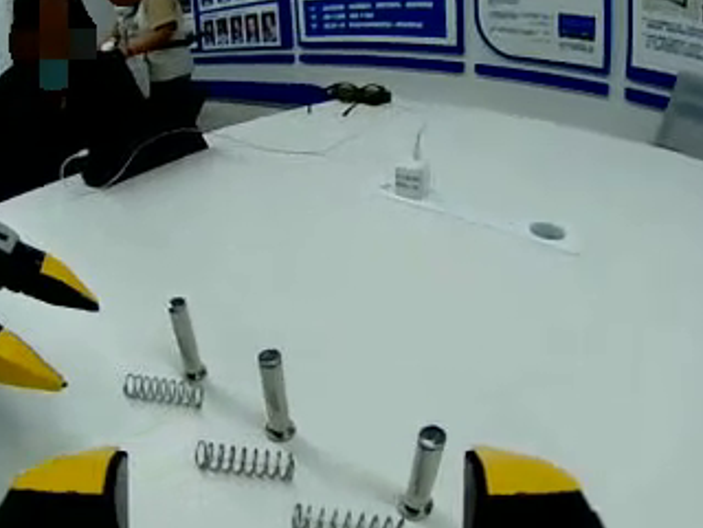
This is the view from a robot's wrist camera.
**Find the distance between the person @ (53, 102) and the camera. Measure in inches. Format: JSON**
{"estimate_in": 29.1}

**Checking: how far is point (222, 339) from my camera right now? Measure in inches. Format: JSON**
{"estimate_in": 12.6}

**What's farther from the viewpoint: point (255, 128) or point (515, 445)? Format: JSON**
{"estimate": "point (255, 128)"}

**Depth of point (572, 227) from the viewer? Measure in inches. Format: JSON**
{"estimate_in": 18.7}

